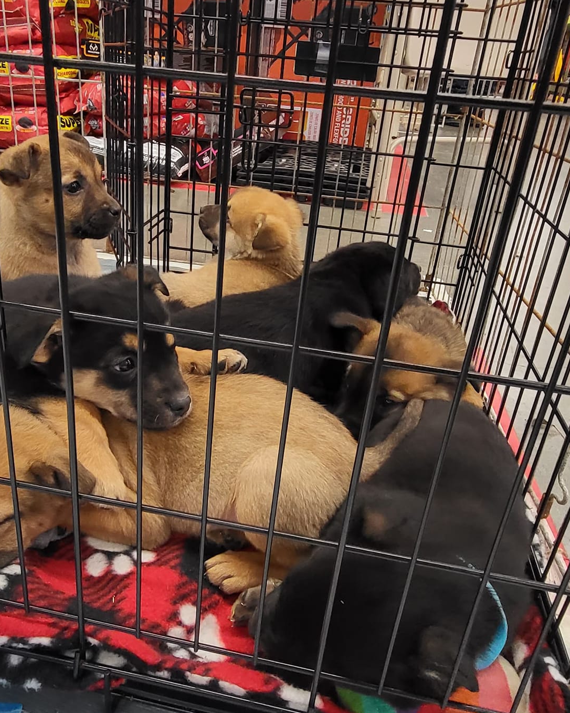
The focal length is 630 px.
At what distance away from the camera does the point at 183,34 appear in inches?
151

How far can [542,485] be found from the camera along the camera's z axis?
8.00 ft

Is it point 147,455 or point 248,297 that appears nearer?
point 147,455

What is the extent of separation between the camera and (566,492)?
7.41ft

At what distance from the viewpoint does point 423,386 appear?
2.09 metres

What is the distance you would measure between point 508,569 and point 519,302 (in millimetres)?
1357

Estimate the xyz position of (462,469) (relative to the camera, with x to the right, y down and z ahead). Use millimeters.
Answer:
(460, 290, 1681)

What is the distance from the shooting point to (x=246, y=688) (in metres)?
1.37

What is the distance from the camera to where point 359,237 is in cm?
517

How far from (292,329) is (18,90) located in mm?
5131

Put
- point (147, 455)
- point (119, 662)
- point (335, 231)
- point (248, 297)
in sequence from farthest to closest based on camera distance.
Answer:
point (335, 231)
point (248, 297)
point (147, 455)
point (119, 662)

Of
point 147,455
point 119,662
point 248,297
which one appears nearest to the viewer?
point 119,662

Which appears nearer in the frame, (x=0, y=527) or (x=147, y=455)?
(x=0, y=527)

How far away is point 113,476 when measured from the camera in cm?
158

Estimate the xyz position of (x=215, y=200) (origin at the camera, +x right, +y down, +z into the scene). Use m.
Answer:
(-0.43, -0.96, 3.85)

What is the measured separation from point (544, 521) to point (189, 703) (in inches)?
52.5

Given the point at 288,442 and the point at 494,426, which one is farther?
the point at 494,426

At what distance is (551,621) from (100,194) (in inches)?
91.2

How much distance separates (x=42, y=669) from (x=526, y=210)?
2.63 m

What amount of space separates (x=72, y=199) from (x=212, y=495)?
1.55 m

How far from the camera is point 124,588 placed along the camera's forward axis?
1.58 metres

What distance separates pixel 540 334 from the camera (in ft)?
6.26

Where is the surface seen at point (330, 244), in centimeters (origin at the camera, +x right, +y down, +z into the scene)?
(33, -83, 464)
